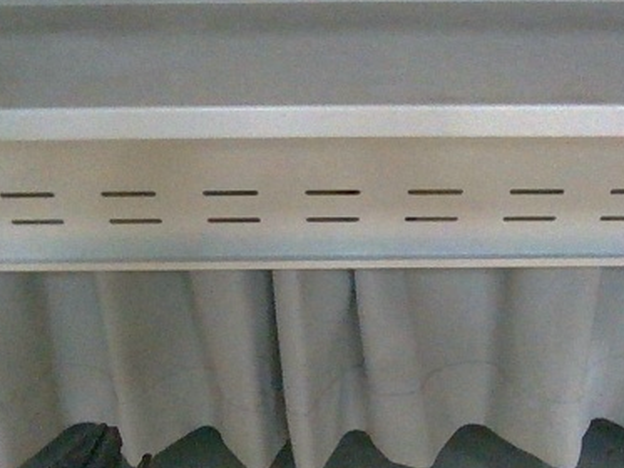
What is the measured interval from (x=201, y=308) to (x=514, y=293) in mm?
345

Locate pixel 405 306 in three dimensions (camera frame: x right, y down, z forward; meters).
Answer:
(0.104, 0.081, 0.739)

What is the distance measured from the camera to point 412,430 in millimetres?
745

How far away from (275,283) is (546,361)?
322 mm

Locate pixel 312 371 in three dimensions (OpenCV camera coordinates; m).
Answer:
(0.000, 0.148, 0.704)

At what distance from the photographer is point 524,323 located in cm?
74.1

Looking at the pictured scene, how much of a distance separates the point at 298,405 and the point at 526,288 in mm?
279

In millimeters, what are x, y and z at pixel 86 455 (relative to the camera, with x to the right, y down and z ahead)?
(-30, 30, 87)

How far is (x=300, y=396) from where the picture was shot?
706 millimetres

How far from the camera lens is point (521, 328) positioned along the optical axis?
2.448 ft

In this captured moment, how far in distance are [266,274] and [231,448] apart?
0.778 feet

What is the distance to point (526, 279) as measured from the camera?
0.72 metres

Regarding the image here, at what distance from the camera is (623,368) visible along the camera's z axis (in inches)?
29.06

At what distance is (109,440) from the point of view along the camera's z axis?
92mm

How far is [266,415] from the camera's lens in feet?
2.46

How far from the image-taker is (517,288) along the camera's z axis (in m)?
0.73

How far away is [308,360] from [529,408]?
23.9 centimetres

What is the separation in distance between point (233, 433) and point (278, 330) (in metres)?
0.17
